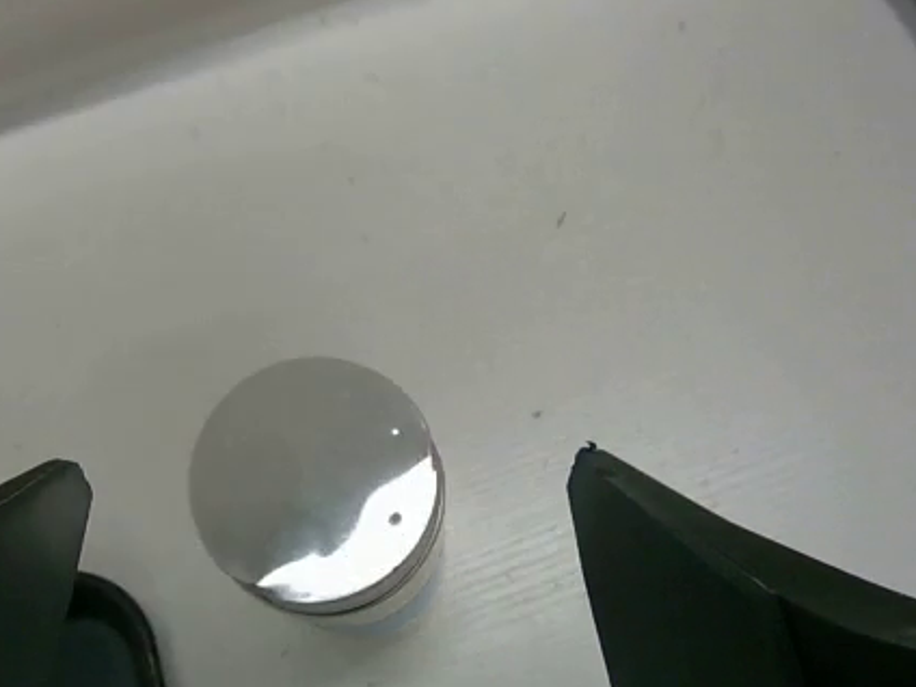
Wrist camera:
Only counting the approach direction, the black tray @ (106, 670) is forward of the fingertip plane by 3.8cm.
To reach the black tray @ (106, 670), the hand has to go left.
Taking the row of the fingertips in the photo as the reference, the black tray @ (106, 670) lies below it.
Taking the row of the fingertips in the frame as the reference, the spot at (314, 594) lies below it.
